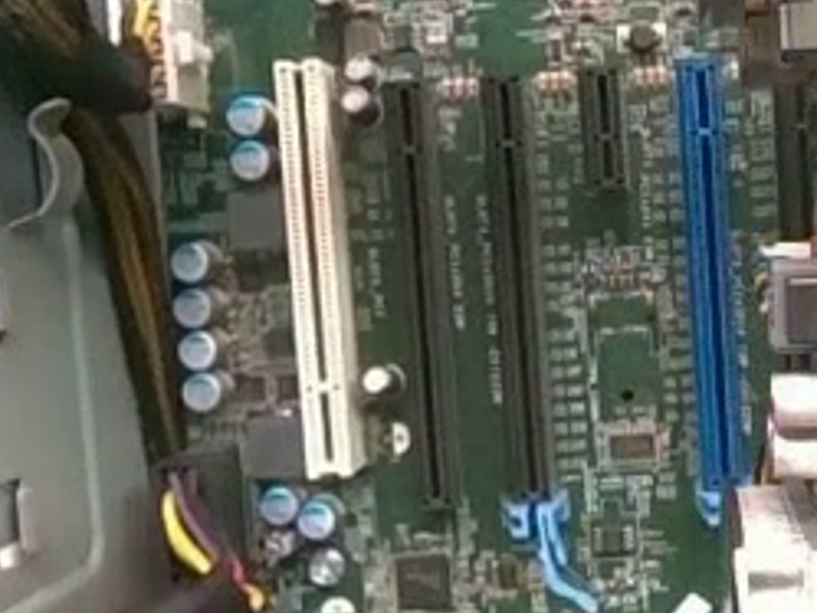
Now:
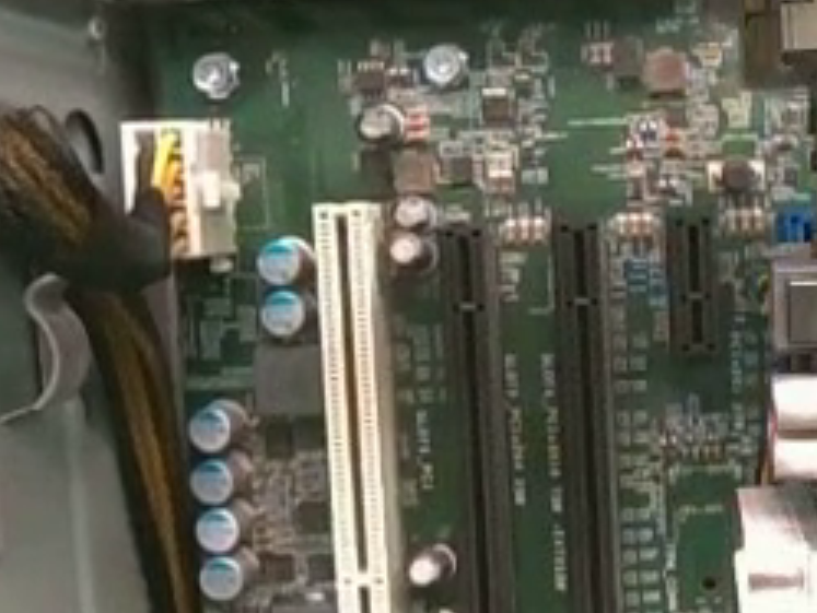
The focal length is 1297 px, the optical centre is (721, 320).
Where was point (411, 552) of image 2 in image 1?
[365, 368]
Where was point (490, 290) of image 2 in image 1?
[429, 137]
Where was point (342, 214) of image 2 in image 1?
[299, 70]
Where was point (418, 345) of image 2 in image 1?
[368, 190]
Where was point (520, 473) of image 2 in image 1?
[459, 300]
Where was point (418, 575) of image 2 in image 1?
[371, 384]
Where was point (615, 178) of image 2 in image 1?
[536, 42]
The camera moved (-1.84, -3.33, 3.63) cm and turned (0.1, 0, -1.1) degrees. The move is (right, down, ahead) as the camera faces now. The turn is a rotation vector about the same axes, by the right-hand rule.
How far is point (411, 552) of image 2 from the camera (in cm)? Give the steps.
In image 1: (365, 368)
Lens distortion: small
Corrected for the turn = (365, 368) rotated by (-0.1, 0, 1.1) degrees = (364, 363)
Disparity in y = 363 - 552 = -189 px
Pixels from centre = 363 - 320 = 43 px
Depth = (focal length * move down - pixels from centre * move ahead) / disparity = (1297 * (-3.33) - 43 * 3.63) / (-189) = (-4319.01 - 156.09) / (-189) = -4475.1 / (-189) = 23.7 cm
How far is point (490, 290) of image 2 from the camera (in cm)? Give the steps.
In image 1: (429, 137)
Lens distortion: small
Corrected for the turn = (429, 137) rotated by (-0.1, 0, 1.1) degrees = (433, 134)
Disparity in y = 134 - 290 = -156 px
Pixels from centre = 134 - 320 = -186 px
Depth = (focal length * move down - pixels from centre * move ahead) / disparity = (1297 * (-3.33) - (-186) * 3.63) / (-156) = (-4319.01 - (-675.18)) / (-156) = -3643.83 / (-156) = 23.4 cm
